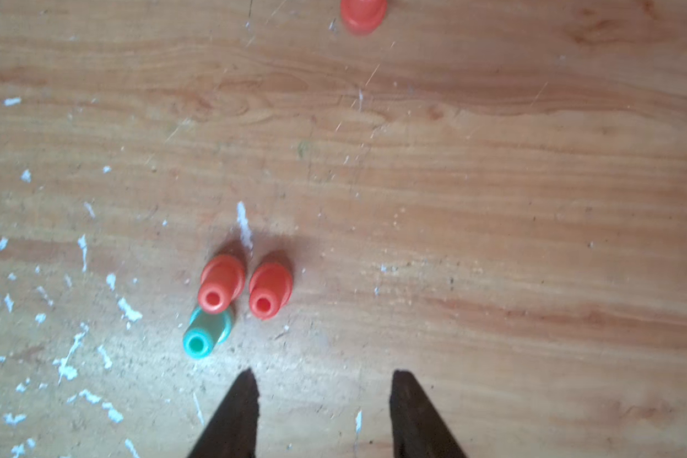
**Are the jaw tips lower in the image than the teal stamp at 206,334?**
yes

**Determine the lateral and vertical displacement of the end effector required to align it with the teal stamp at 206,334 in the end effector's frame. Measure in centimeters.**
left 6.7 centimeters and down 7.2 centimeters

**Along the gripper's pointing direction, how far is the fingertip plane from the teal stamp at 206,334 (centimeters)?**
about 8.4 centimeters

